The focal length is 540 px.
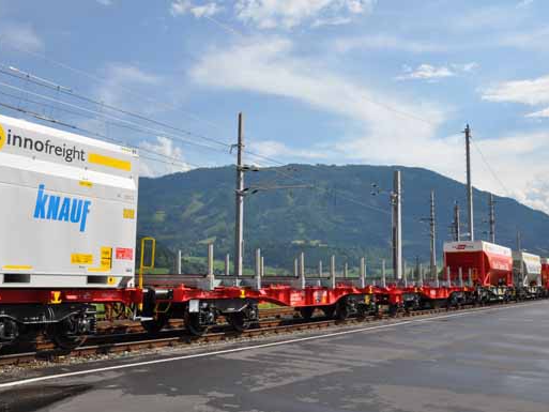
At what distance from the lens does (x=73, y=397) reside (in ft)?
25.7

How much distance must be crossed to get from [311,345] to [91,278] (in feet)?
18.6

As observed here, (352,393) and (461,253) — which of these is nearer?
(352,393)

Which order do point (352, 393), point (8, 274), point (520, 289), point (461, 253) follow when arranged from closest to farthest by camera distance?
point (352, 393), point (8, 274), point (461, 253), point (520, 289)

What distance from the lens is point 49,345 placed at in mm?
11918

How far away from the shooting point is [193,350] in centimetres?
1250

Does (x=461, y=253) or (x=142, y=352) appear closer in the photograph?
(x=142, y=352)

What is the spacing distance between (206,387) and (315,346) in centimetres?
544

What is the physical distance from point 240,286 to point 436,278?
55.1 ft

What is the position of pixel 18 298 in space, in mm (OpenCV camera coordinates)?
(-4745, 1707, 10173)

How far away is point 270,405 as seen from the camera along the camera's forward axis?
7607 millimetres

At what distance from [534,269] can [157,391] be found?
149 feet

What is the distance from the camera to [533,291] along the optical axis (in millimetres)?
45371

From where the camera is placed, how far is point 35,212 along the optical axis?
10.5 metres

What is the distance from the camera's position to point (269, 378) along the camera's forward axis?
31.1 feet

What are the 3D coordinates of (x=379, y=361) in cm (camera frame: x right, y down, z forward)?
(223, 330, 1153)

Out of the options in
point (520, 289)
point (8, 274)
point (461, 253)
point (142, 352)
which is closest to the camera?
point (8, 274)

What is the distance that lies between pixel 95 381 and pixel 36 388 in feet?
3.01

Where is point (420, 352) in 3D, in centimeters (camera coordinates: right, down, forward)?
(346, 348, 1289)

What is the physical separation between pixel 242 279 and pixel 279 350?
3.58m

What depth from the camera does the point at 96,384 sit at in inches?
342

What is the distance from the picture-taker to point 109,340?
44.3ft

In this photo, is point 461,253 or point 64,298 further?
point 461,253
